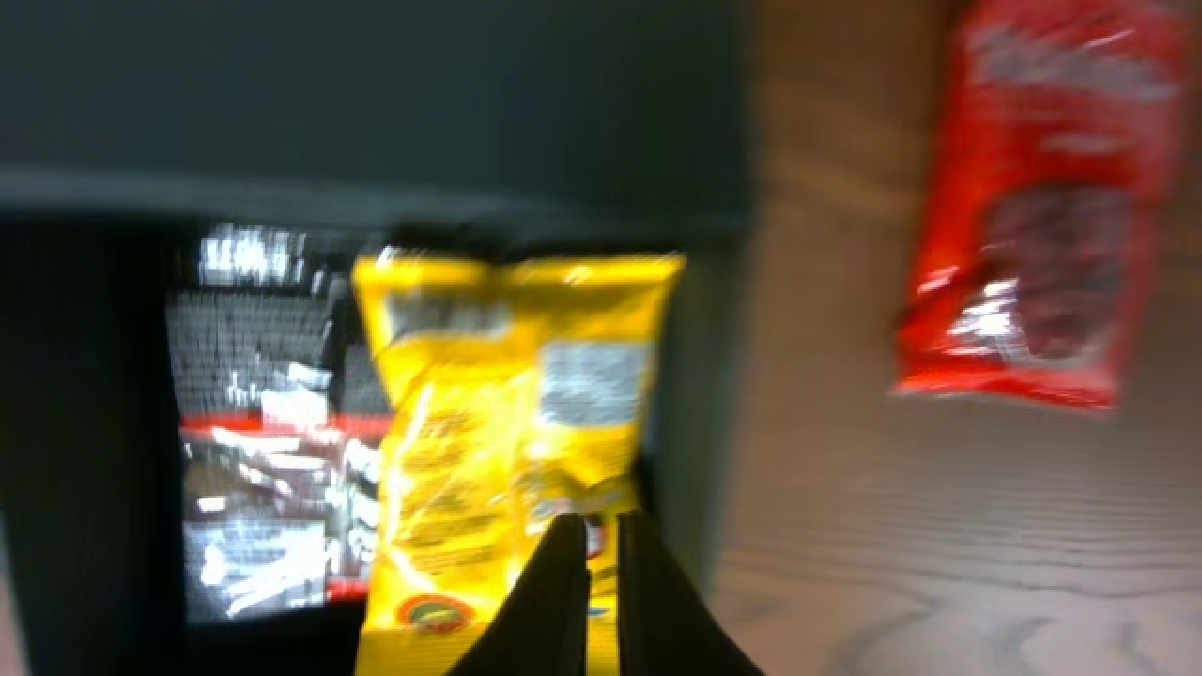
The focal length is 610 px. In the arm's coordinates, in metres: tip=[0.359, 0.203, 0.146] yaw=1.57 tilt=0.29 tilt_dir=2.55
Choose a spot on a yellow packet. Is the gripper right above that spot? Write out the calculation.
Yellow packet: at (453, 367)
Going straight down, the gripper lands at: (541, 376)
Gap right in the picture ≈ -0.029 m
Gap up in the picture ≈ 0.004 m
Picture right, in the arm's axes = (cos(yaw), sin(yaw)) = (cos(1.57), sin(1.57)) = (0.001, 1.000)
Picture up, in the arm's axes = (-sin(yaw), cos(yaw)) = (-1.000, 0.001)
Move = gap right * picture right + gap up * picture up = -0.029 * (0.001, 1.000) + 0.004 * (-1.000, 0.001) = (-0.004, -0.029) m
Target = tip + move = (0.359, 0.203) + (-0.004, -0.029) = (0.355, 0.174) m
Distance to move = sqrt((-0.004)^2 + (-0.029)^2) = 0.029 m
Lined up (within 0.02 m)? 0.029 >= 0.02, so no
